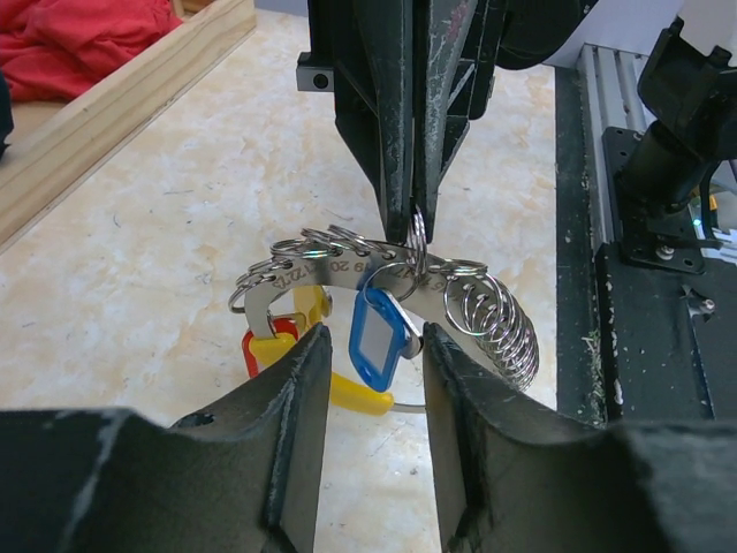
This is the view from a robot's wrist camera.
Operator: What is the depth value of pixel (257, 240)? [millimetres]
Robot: 366 millimeters
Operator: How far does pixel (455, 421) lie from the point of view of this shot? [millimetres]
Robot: 84 millimeters
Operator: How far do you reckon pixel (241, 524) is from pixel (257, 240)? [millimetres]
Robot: 321 millimeters
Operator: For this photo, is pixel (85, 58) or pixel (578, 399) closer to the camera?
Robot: Pixel (578, 399)
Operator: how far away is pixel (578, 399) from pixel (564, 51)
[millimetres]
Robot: 535 millimeters
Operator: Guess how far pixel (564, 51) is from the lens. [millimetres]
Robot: 639 millimeters
